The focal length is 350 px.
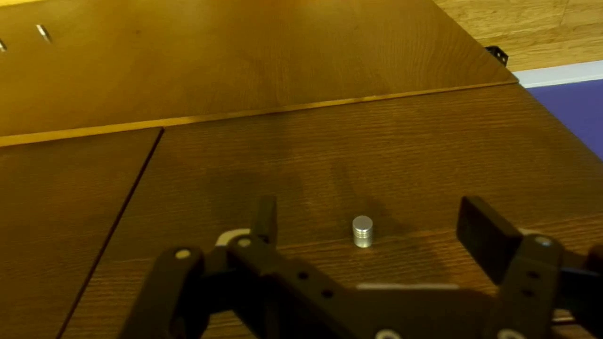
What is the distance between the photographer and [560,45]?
1.148 m

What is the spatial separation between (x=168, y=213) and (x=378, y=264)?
154mm

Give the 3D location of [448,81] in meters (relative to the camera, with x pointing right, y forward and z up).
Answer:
(0.147, 0.350, 0.091)

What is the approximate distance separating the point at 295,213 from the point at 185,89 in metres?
0.242

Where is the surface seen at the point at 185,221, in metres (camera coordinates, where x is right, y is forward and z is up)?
(-0.084, 0.247, -0.036)

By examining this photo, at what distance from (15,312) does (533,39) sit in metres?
1.408

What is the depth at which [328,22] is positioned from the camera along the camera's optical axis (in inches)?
20.66

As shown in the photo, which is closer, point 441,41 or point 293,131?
point 293,131

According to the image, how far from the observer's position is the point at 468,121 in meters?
0.296

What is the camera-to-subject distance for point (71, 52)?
54.5cm

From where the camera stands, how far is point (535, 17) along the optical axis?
1083 mm

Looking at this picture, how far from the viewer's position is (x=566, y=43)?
1143 millimetres

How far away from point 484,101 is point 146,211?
30.3cm

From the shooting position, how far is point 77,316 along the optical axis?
0.654ft

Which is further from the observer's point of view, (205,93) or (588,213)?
(205,93)

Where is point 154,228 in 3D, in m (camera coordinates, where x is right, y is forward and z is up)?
(-0.106, 0.245, -0.040)

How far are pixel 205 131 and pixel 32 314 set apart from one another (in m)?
0.192

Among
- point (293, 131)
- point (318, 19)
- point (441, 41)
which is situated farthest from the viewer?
point (318, 19)

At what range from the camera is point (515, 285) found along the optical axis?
8.8 centimetres

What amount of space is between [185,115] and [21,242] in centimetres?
17.3

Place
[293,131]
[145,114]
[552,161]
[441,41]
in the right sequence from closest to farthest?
[552,161] < [293,131] < [145,114] < [441,41]

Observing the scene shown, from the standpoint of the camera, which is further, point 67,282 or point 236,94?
point 236,94

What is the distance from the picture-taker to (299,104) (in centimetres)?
35.0
